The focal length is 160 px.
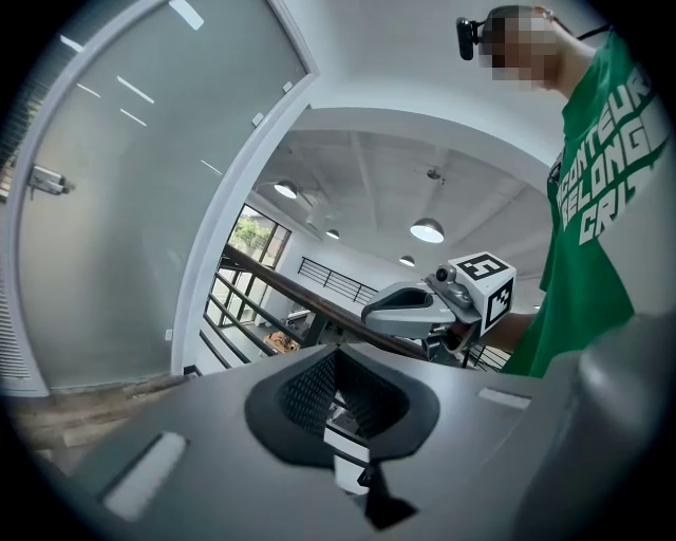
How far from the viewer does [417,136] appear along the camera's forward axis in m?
0.80

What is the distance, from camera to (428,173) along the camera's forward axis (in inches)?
73.38

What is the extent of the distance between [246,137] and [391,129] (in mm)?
905

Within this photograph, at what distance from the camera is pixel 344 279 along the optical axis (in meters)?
6.68

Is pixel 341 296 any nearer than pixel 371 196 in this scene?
No

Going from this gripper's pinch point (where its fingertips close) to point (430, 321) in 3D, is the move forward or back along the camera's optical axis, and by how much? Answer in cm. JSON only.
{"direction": "forward", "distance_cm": 5.0}

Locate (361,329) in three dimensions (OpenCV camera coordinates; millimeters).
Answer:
(99, 254, 629)

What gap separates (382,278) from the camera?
6.30 metres

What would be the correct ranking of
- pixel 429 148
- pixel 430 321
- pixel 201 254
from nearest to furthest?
pixel 430 321 < pixel 201 254 < pixel 429 148

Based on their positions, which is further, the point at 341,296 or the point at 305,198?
the point at 341,296

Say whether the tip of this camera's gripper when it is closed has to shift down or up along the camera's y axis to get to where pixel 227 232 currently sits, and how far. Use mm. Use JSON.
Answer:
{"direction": "up", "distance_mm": 254}

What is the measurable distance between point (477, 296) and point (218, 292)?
563.7 centimetres

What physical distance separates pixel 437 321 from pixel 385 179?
3.95 metres

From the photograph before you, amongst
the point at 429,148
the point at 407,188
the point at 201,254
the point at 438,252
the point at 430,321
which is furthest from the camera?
the point at 438,252

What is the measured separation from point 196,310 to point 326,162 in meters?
3.85

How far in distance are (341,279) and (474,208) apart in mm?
5205

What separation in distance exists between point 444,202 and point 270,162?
15.216 ft

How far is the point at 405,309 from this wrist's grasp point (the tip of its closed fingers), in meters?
0.10

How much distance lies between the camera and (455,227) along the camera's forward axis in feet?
12.80

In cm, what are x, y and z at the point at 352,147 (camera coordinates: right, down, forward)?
(28.1, -232.9, 265.3)

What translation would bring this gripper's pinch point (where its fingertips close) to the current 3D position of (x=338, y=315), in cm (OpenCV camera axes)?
(-0.5, 15.3, 56.1)

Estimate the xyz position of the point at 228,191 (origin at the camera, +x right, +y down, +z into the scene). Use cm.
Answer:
(-59.2, -41.3, 72.1)

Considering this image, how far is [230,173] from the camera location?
69.1 centimetres

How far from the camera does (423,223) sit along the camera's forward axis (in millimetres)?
2060

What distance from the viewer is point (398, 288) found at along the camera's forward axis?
21.1cm

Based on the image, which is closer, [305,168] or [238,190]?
[238,190]

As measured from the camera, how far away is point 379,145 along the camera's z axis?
249.2 centimetres
